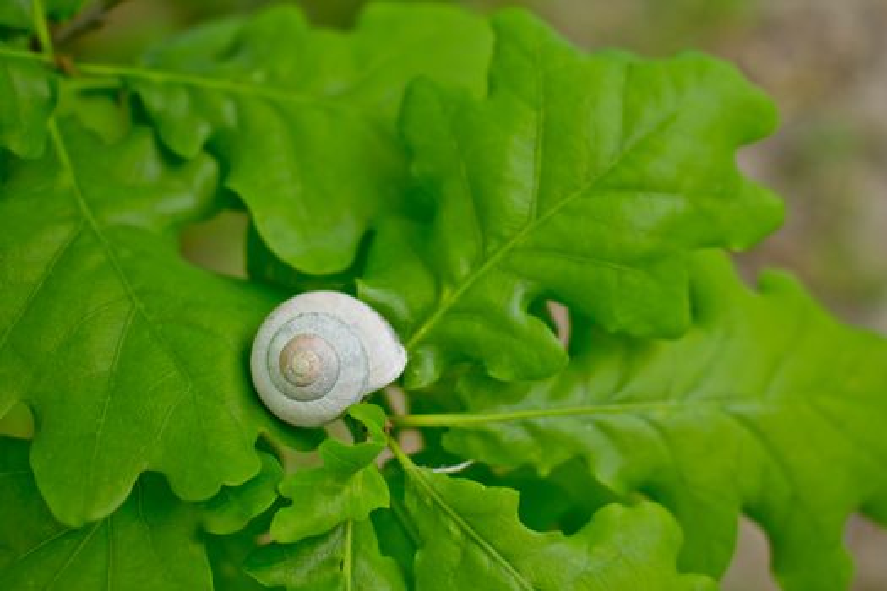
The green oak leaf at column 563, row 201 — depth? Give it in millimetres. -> 210 mm or so.
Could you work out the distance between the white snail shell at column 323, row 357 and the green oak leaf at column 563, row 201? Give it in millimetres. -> Just about 38 mm.
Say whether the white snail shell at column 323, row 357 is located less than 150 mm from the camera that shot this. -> Nope
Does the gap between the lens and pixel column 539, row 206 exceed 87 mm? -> Yep
